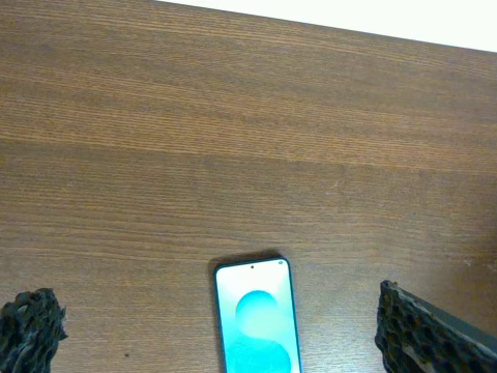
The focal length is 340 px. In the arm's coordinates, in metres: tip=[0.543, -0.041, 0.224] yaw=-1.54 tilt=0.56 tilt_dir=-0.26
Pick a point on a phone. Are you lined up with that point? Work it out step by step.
Phone: at (254, 283)
Spot straight below the gripper: (176, 241)
Offset right in the image ≈ 0.076 m
Offset up in the image ≈ -0.040 m
Image right, in the arm's axes = (cos(yaw), sin(yaw)) = (cos(-1.54), sin(-1.54)) = (0.031, -1.000)
Image up, in the arm's axes = (-sin(yaw), cos(yaw)) = (1.000, 0.031)
Move = offset right × image right + offset up × image up = 0.076 × (0.031, -1.000) + (-0.040) × (1.000, 0.031) = (-0.038, -0.077) m
New position = tip + move = (0.543, -0.041) + (-0.038, -0.077) = (0.505, -0.118) m
Length of the move = √((-0.038)² + (-0.077)²) = 0.086 m
Lined up (within 0.02 m)? 0.086 ≥ 0.02, so no
